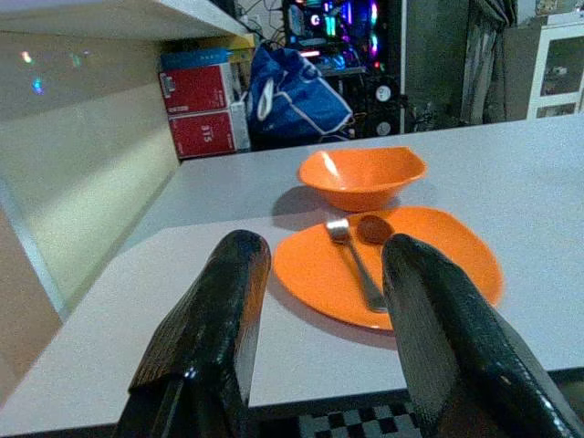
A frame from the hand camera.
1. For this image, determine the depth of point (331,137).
100cm
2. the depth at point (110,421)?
27cm
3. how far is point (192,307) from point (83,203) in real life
52cm
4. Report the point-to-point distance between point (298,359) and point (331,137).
78cm
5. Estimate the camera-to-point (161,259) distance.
47cm
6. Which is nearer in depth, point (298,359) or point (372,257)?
Point (298,359)
